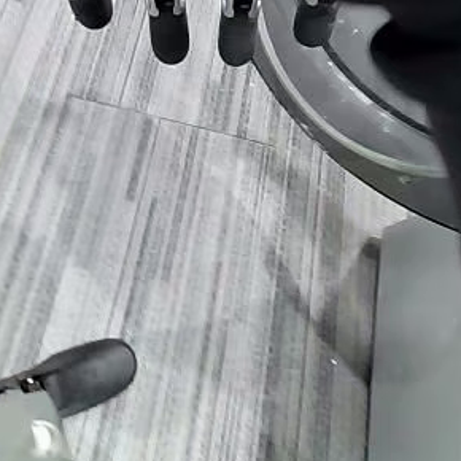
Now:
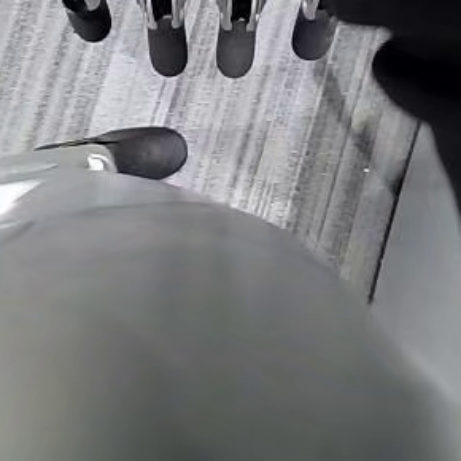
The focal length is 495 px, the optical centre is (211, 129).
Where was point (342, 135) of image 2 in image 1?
[303, 326]
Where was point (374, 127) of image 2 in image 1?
[333, 314]
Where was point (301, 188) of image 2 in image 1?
[269, 390]
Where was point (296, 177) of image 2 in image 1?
[262, 379]
